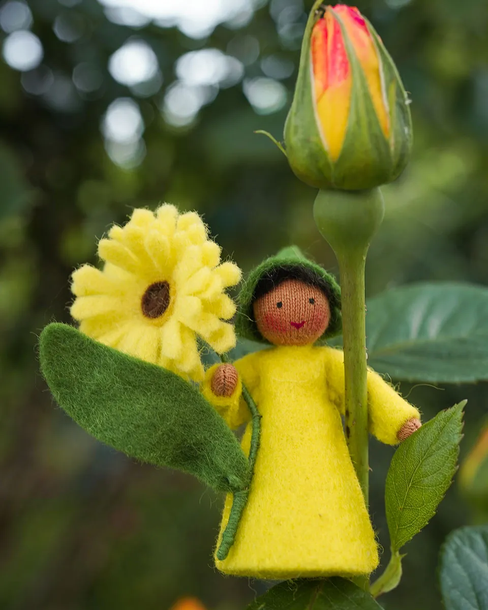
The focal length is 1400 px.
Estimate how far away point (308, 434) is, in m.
0.319
